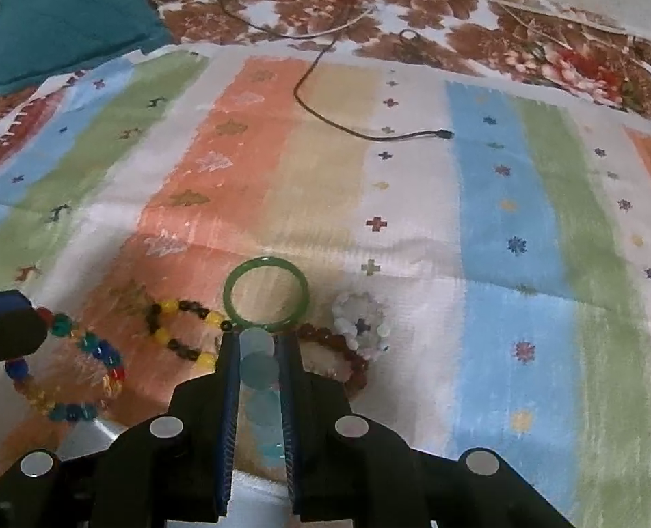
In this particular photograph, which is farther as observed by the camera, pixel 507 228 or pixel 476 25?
pixel 476 25

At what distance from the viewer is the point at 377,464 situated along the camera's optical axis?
0.234 ft

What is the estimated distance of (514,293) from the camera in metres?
0.347

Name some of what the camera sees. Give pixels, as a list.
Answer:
- multicoloured bead bracelet (76,382)

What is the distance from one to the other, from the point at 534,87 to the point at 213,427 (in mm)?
737

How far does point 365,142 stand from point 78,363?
385 mm

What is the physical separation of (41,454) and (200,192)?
386 millimetres

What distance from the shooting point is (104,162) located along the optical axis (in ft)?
1.474

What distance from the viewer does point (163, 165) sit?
44.7cm

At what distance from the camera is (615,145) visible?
1.721ft

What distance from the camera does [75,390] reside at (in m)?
0.270

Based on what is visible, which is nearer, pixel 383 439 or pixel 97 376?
pixel 383 439

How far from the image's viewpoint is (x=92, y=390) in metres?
0.273

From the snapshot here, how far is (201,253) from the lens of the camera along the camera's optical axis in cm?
37.2

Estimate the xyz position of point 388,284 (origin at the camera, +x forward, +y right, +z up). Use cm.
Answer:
(35.3, 5.3, -1.7)

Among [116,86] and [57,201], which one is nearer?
[57,201]

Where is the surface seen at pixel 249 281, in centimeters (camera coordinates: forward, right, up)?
(35.6, -6.4, -1.5)

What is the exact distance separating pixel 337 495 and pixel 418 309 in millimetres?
279
